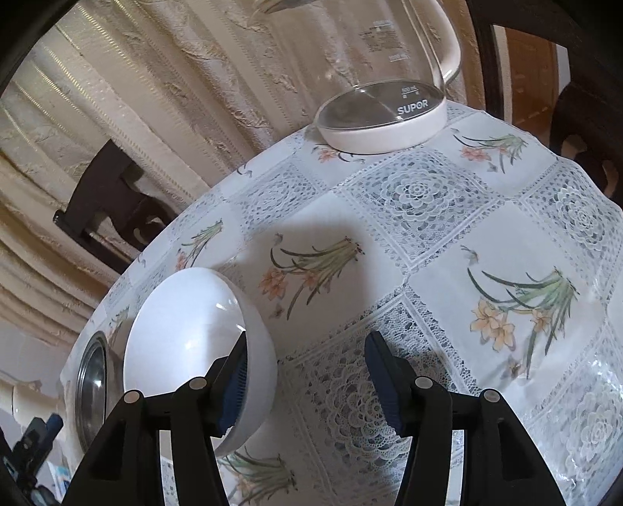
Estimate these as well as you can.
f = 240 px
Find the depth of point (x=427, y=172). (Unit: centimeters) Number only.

17.2

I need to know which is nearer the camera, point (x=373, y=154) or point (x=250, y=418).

point (x=250, y=418)

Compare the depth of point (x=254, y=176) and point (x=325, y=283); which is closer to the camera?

point (x=325, y=283)

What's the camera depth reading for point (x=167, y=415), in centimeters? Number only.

5.7

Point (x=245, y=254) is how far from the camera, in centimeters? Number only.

20.8

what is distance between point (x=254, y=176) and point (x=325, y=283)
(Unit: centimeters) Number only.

18.7

